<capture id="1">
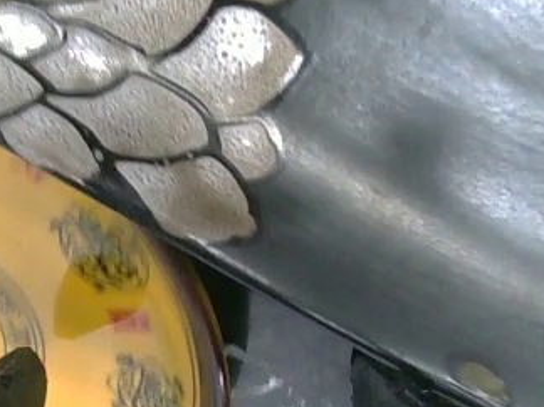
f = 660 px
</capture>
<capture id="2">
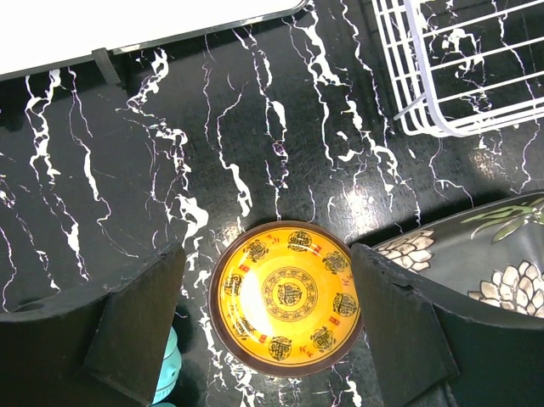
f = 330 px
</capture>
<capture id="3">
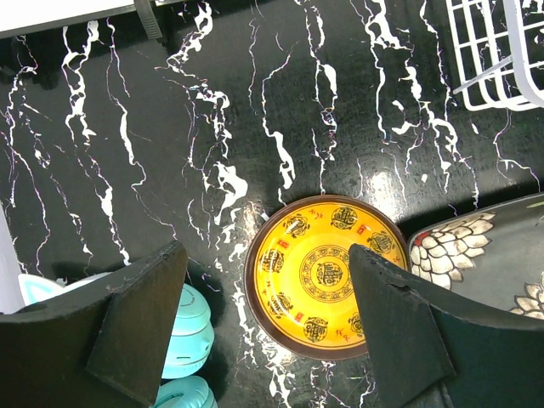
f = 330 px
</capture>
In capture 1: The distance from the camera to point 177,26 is 11.3 centimetres.
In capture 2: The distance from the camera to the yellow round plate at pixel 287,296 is 32.5 centimetres.
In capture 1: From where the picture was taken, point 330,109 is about 12.1 centimetres away.
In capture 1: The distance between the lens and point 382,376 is 13.1 centimetres.
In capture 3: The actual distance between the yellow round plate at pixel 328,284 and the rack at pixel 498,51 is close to 25.0 centimetres.
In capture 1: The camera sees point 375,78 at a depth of 12.0 centimetres.
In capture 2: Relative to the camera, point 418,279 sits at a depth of 10.0 centimetres.
